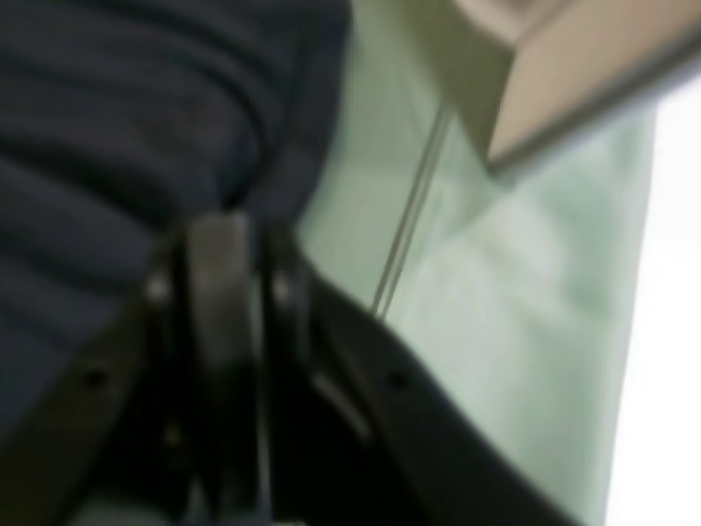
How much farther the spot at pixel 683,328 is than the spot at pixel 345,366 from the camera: 414 millimetres.
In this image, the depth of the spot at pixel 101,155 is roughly 319 millimetres.
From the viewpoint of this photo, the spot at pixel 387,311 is 382 millimetres away.
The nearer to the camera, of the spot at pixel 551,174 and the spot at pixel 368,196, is the spot at pixel 368,196.
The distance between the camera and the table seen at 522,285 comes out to 436 millimetres.
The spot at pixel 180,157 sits 342 millimetres from the camera.
